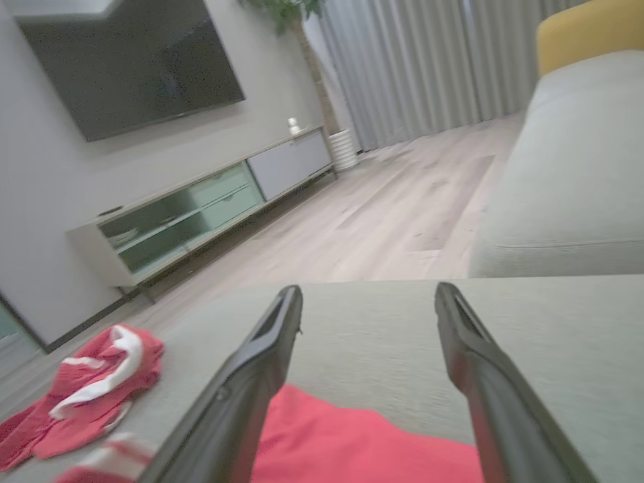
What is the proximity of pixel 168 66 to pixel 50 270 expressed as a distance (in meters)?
1.428

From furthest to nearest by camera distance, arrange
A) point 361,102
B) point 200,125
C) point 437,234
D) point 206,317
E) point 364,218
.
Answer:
point 361,102, point 200,125, point 364,218, point 437,234, point 206,317

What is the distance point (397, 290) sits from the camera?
381mm

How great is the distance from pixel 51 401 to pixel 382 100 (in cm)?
384.9

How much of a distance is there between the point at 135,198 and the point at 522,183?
223.0 centimetres

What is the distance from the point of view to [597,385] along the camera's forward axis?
0.563 ft

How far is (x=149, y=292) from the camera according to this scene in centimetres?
193.2

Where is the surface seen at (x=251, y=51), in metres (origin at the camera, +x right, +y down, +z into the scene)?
(-0.573, -1.569, 2.933)

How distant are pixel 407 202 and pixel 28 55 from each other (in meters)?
2.102

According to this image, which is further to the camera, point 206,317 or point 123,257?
point 123,257

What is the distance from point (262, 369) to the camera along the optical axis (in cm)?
7.7

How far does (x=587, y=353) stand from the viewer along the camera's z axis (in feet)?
0.638

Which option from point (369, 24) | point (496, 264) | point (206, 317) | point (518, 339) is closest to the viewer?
point (518, 339)

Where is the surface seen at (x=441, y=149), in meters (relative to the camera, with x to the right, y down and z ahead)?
(1.000, -0.770, 2.716)

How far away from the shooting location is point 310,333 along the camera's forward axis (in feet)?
1.173

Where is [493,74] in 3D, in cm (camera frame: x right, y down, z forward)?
(157.9, -155.1, 297.3)

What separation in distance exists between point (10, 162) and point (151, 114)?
2.500 ft

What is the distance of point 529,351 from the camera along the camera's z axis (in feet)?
0.711

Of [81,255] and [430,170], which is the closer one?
[81,255]

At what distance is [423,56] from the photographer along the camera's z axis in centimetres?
327.0

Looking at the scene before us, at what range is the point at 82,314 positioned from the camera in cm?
197.1

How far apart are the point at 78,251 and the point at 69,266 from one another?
3.74 inches

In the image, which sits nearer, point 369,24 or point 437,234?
point 437,234
